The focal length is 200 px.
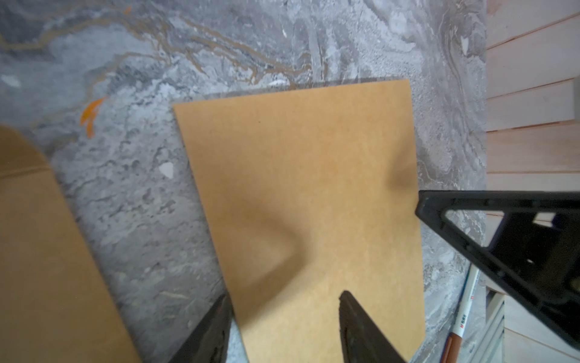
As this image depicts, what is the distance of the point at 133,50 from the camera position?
0.073 metres

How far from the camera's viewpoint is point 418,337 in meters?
0.200

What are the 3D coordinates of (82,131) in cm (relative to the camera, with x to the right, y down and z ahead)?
(-6.7, -1.7, 6.7)

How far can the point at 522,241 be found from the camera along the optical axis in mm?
117

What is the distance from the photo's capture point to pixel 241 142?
0.307 feet

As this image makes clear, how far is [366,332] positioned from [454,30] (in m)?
0.273

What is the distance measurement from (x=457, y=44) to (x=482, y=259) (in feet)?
0.685

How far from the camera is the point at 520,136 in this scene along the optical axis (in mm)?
310

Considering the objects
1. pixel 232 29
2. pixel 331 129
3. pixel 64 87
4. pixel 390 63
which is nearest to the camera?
pixel 64 87

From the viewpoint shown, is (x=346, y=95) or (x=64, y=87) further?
(x=346, y=95)

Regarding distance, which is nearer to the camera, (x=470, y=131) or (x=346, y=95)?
(x=346, y=95)

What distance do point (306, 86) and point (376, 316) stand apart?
0.163 meters

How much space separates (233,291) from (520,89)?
1.500 ft

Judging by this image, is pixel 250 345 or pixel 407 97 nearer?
pixel 250 345

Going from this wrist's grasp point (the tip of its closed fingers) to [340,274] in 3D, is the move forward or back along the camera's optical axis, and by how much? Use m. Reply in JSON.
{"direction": "forward", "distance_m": 0.036}

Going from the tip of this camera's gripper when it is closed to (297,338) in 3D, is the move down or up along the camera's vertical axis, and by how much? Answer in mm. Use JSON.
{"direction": "down", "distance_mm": 31}

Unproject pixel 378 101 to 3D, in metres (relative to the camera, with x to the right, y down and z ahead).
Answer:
(0.066, -0.055, 0.143)

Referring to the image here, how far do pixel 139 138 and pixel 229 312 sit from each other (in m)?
0.076

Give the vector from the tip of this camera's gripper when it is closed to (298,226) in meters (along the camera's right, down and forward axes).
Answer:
(0.007, -0.030, 0.015)

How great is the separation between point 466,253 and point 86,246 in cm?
18.0

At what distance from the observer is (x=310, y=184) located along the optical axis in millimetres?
114

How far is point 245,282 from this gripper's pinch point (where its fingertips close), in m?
0.021

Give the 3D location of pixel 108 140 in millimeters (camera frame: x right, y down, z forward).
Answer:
(-61, -15, 71)

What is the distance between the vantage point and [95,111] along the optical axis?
0.224 ft

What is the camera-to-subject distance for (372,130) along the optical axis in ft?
0.462

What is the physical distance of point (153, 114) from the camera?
0.077 meters

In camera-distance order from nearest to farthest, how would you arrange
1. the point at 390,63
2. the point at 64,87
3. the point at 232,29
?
the point at 64,87 < the point at 232,29 < the point at 390,63
